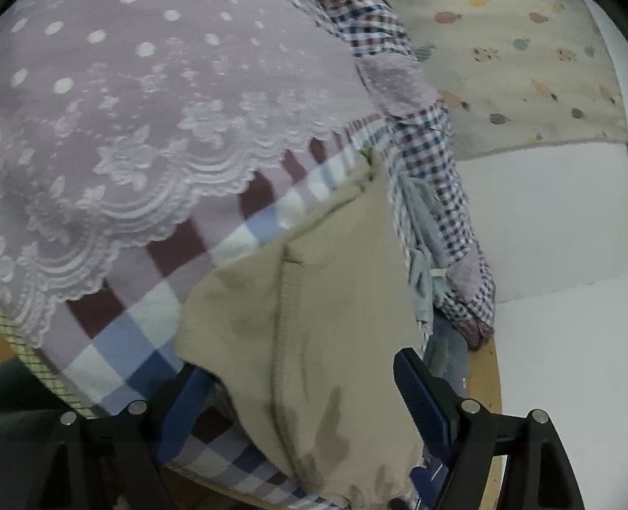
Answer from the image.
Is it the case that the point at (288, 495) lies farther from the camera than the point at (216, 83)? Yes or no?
Yes.
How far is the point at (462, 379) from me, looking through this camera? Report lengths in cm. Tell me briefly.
About 103.8 centimeters.
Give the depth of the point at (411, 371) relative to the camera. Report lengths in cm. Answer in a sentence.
The camera is 9.4 centimeters from the point at (411, 371).
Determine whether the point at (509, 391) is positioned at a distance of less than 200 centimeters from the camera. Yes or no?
Yes.
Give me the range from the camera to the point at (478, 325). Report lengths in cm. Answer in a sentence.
It's roughly 119.0 centimeters from the lens.
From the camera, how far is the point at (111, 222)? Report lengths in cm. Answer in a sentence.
The camera is 8.4 centimeters from the point at (111, 222).
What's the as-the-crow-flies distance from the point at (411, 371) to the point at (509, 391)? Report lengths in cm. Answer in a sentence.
It's about 158.2 centimeters.
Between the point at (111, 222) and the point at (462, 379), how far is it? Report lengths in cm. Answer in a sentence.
I get 138.2 centimeters.
